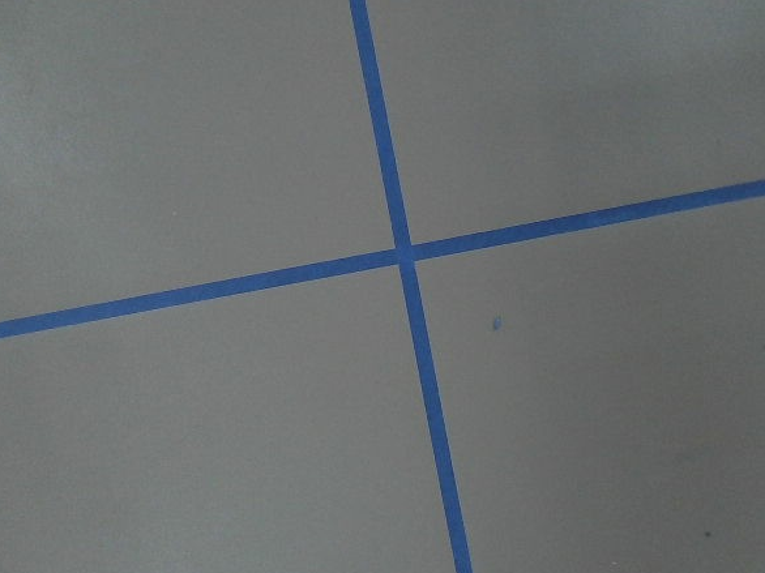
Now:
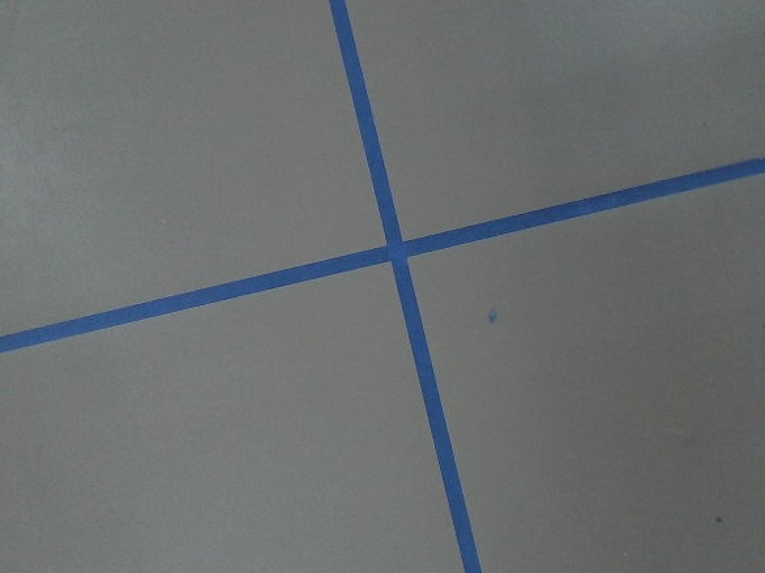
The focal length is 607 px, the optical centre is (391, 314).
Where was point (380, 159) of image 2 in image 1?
[393, 162]
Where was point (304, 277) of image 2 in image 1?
[312, 276]
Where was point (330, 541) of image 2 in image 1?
[326, 536]
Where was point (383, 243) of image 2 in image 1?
[391, 246]
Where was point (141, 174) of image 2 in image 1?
[153, 164]
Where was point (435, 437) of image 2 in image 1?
[434, 441]
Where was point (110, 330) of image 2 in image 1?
[116, 320]
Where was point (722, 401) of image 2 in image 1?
[718, 418]
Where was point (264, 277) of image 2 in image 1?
[271, 274]
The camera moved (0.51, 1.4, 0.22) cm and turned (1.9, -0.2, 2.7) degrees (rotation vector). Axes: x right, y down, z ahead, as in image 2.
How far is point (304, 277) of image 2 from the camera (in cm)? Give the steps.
Match in image 1: (312, 276)
Lens distortion: small
Without the rotation = (312, 276) rotated by (-1.9, 0.2, -2.7) degrees = (313, 300)
Disparity in y = 300 − 277 = 23 px
Pixels from centre = 300 − 314 = -14 px
Depth = (focal length × move down − pixels from centre × move ahead) / disparity = (607 × 1.4 − (-14) × 0.22) / 23 = (849.8 − (-3.08)) / 23 = 852.88 / 23 = 37.1 cm
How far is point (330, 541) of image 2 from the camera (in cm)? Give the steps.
Match in image 1: (326, 536)
Lens distortion: small
Without the rotation = (326, 536) rotated by (-1.9, 0.2, -2.7) degrees = (338, 562)
Disparity in y = 562 − 541 = 21 px
Pixels from centre = 562 − 314 = 248 px
Depth = (focal length × move down − pixels from centre × move ahead) / disparity = (607 × 1.4 − 248 × 0.22) / 21 = (849.8 − 54.56) / 21 = 795.24 / 21 = 37.9 cm
